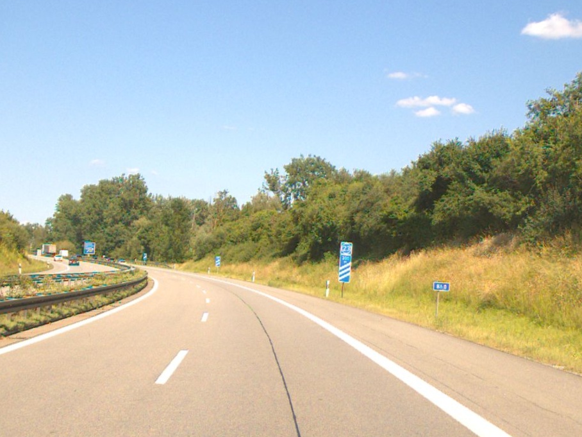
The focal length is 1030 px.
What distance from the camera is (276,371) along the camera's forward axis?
16.1 meters

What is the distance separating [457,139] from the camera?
63.3m

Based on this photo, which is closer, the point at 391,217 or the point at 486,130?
the point at 486,130

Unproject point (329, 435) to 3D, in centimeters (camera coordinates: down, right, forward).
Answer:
(196, 37, 972)

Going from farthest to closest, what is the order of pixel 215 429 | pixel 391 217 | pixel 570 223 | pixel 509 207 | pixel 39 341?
pixel 391 217, pixel 509 207, pixel 570 223, pixel 39 341, pixel 215 429

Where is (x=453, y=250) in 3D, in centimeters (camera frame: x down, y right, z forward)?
(161, 850, 5422)

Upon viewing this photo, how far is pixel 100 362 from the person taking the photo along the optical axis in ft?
58.2

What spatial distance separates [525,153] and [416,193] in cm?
3165

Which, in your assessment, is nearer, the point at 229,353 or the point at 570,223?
the point at 229,353

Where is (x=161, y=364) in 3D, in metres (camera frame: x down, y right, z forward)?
(2.33, -2.17, 17.23)

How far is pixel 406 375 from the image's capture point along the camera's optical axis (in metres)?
15.4

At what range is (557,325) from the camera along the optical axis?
100.0 feet

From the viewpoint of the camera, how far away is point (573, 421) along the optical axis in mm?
10678

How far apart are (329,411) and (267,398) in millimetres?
1456

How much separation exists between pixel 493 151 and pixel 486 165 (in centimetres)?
92

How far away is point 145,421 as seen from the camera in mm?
10666

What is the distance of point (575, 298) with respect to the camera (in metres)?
30.5

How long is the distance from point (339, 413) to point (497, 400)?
2.26 meters

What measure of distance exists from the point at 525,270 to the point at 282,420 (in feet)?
93.3

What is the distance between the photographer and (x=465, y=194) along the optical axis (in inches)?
2266

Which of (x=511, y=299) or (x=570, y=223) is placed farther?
(x=570, y=223)

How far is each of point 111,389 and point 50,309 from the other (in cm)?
2005

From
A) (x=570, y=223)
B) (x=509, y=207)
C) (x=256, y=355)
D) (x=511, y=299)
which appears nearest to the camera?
(x=256, y=355)
